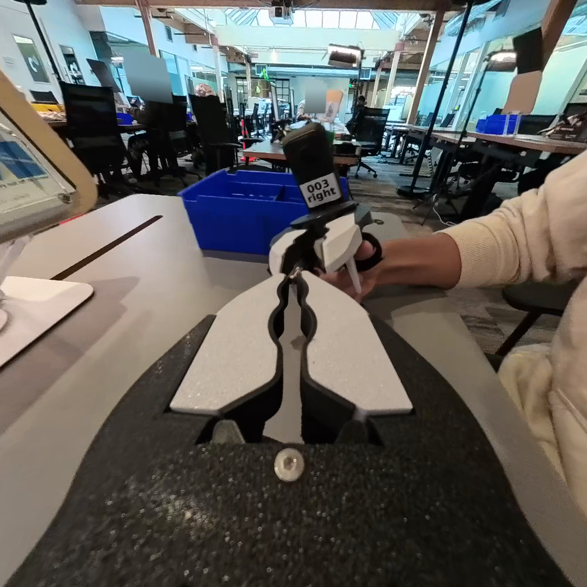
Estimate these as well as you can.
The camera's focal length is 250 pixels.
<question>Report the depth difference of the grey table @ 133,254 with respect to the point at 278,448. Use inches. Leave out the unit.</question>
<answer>15.3</answer>
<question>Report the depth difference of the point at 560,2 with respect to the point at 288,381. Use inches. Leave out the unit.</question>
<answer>89.9</answer>
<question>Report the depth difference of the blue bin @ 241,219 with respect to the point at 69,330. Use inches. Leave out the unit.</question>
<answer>4.8</answer>
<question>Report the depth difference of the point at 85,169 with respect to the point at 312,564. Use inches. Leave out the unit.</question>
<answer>11.0</answer>
